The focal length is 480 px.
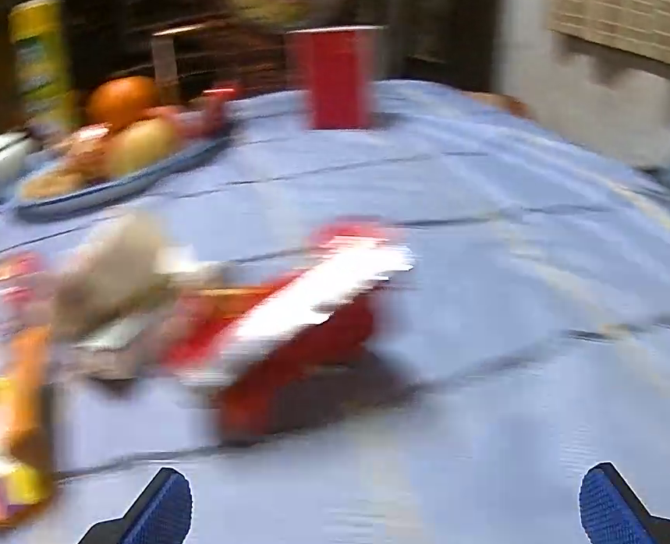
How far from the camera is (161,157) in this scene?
52.2 centimetres

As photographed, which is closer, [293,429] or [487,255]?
[293,429]

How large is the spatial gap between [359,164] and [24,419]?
1.347 ft

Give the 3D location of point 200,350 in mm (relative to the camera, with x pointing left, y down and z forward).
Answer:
(53, 29, 181)

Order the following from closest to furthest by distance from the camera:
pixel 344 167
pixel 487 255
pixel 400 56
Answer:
pixel 487 255 → pixel 344 167 → pixel 400 56

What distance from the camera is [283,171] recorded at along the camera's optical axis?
1.660ft

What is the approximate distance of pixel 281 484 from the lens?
7.10 inches

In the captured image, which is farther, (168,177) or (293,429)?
(168,177)

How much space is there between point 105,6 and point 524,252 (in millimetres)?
4927

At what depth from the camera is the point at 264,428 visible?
0.208m

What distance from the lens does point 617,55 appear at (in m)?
1.177

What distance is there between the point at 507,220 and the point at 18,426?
0.358 meters

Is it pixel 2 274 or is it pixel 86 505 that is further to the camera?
pixel 2 274

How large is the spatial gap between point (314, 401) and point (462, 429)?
0.229 feet

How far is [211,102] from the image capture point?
570mm

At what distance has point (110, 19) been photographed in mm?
3859

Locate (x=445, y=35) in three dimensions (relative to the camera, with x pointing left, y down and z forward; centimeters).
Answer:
(-41.6, -97.1, 174.3)

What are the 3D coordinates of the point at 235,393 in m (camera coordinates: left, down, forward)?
(0.040, 0.047, 0.183)

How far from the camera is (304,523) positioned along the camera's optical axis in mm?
164

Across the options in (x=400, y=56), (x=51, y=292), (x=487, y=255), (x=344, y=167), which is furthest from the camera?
(x=400, y=56)

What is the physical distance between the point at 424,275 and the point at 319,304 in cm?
14.3

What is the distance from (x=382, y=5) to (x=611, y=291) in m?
2.502

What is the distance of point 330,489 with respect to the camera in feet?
0.578
